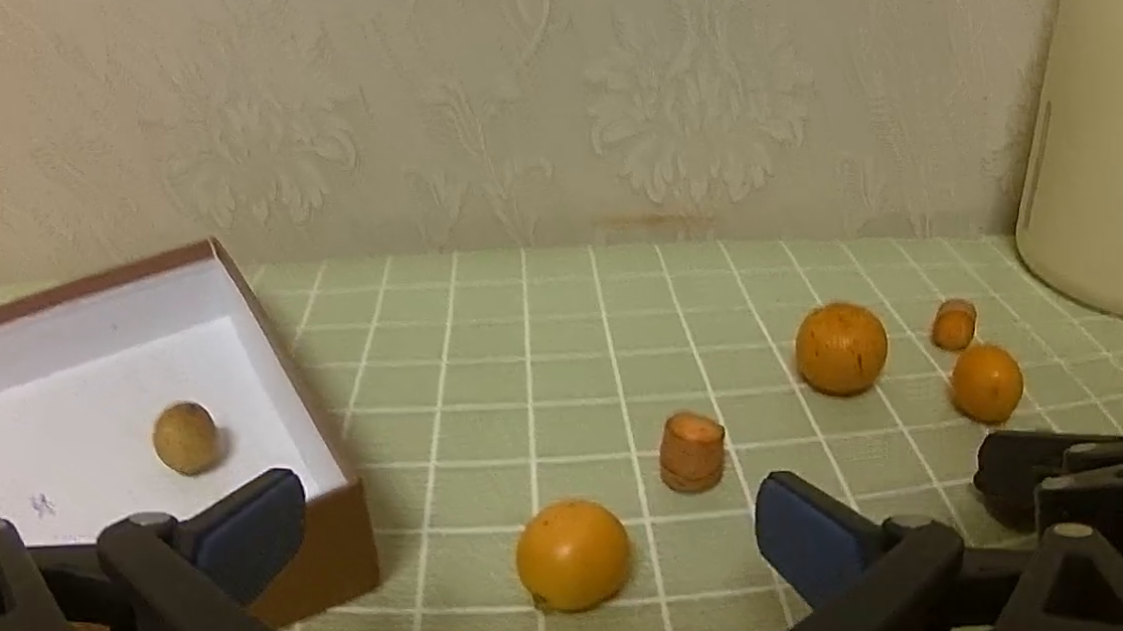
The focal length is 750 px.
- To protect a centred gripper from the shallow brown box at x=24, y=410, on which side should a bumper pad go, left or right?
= left
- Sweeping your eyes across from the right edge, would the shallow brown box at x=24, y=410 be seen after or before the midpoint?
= after
